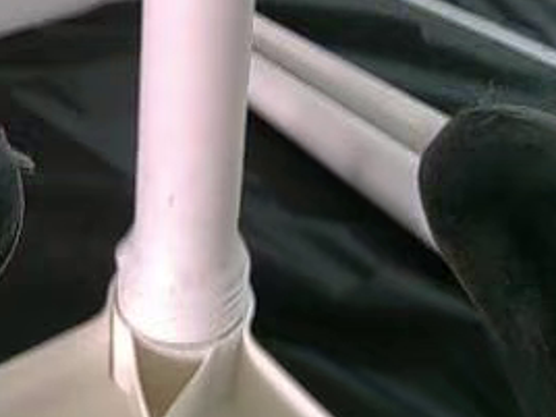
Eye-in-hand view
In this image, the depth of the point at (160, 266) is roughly 27.5 cm.
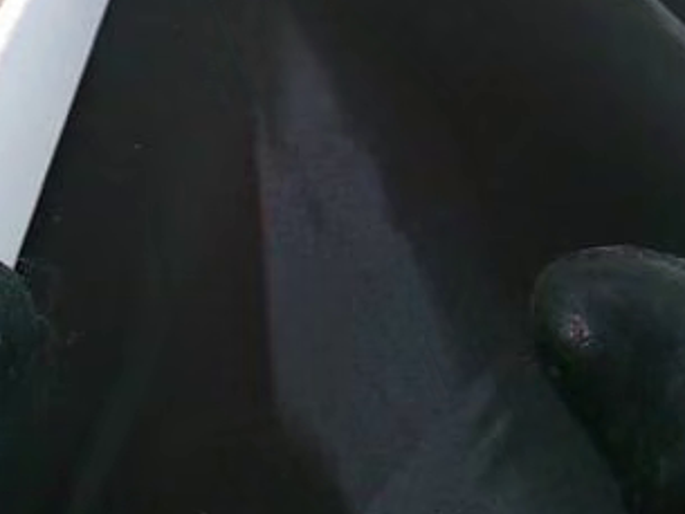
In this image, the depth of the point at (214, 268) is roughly 15.3 cm.
